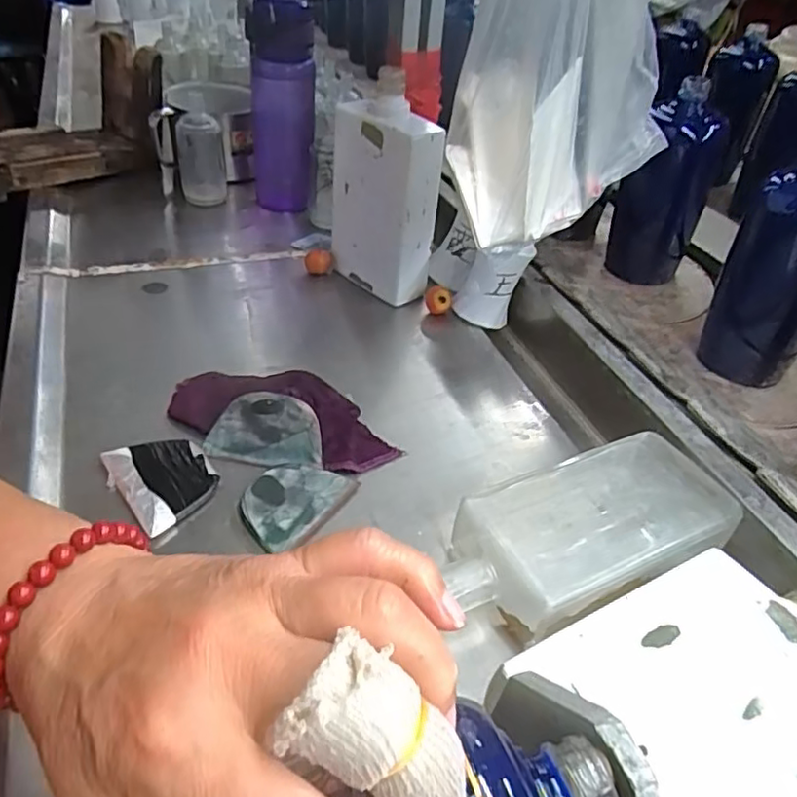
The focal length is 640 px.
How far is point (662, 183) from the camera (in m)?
0.59
